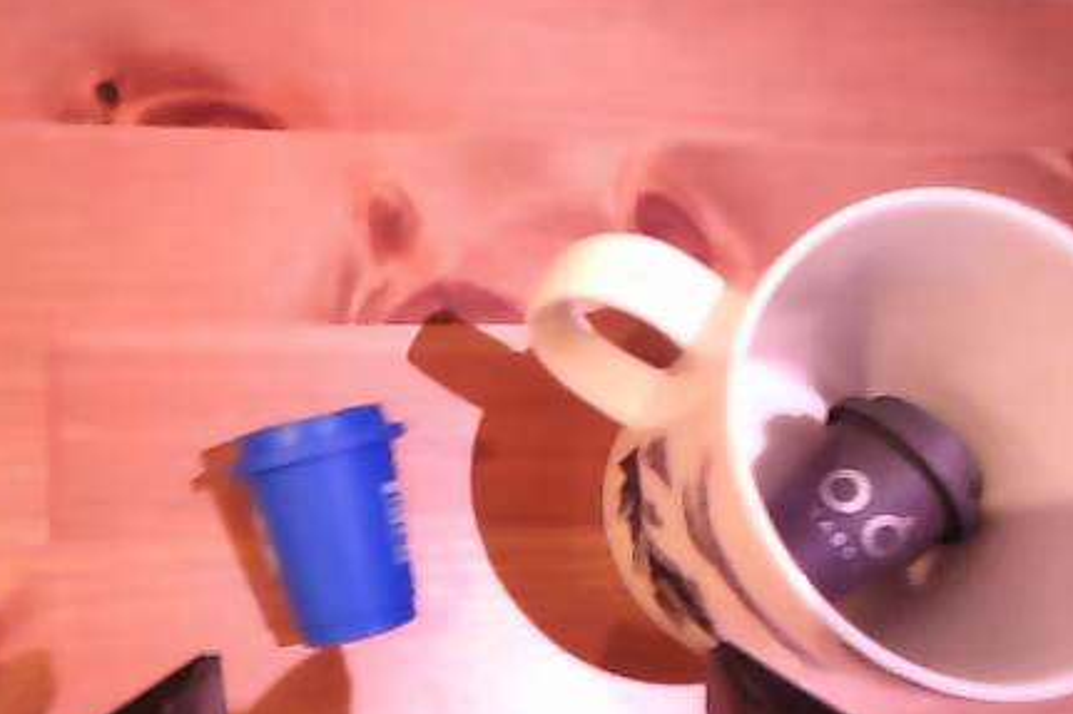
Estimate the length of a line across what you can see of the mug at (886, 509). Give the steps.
True size ≈ 7.6 cm
Opposite edges: (841, 209), (912, 681)
Size in pixels = √((912 - 841)² + (681 - 209)²) = 477 px
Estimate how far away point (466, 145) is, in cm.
26.7
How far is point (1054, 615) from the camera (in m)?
0.192
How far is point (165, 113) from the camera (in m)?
0.257
